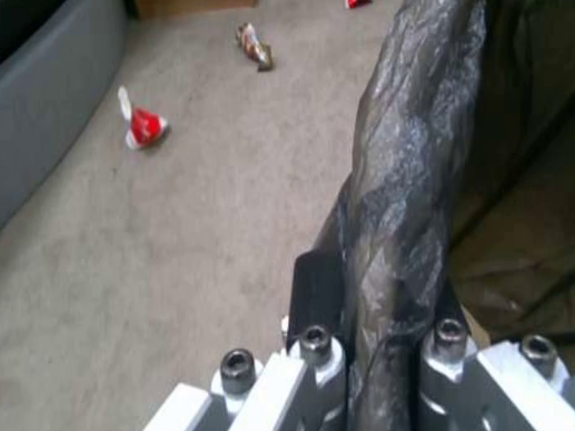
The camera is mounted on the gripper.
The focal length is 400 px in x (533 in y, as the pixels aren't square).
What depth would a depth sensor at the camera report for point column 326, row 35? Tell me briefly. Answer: Estimated at 1.176 meters.
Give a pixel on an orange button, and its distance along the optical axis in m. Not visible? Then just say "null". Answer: null
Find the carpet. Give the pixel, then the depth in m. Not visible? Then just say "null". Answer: column 138, row 257, 0.757 meters
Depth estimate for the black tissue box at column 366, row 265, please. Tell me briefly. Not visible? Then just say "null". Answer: null
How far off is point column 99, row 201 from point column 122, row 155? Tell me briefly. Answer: Approximately 0.115 meters.
